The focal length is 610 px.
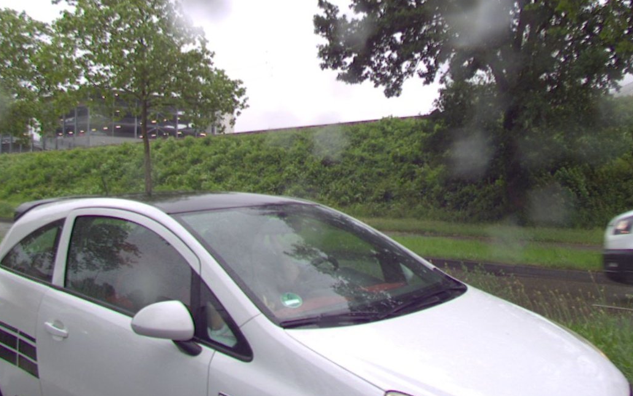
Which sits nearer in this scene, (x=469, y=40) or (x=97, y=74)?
(x=469, y=40)

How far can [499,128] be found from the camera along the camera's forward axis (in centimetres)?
2028

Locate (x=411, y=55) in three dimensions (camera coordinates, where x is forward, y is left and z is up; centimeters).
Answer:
(2073, -325, 470)

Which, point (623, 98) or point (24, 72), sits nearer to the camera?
point (623, 98)

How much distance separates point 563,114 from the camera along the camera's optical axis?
23081 mm

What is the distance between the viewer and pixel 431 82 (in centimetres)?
2167

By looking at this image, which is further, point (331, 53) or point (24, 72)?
point (24, 72)

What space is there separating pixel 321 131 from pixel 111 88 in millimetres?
20691

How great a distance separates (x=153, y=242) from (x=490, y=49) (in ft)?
59.8

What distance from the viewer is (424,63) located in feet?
70.8

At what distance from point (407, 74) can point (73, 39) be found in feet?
41.4

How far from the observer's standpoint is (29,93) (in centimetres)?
3214

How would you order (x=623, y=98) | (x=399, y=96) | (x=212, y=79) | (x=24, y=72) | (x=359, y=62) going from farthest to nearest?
(x=24, y=72), (x=623, y=98), (x=359, y=62), (x=399, y=96), (x=212, y=79)

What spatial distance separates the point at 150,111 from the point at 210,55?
6.29 m

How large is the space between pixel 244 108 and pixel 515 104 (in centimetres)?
1120

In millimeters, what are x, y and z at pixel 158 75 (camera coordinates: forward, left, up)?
(21834, 5704, 4275)

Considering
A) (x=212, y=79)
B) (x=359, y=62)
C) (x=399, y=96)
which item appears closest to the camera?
(x=212, y=79)

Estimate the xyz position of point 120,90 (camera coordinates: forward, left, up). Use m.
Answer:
(23.16, 7.51, 3.99)

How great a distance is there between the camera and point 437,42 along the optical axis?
1978 centimetres

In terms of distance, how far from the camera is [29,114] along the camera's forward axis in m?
30.1

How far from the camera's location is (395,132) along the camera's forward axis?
36.9 metres

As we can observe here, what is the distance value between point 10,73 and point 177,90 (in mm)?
14011

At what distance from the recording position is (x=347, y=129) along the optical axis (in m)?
39.8
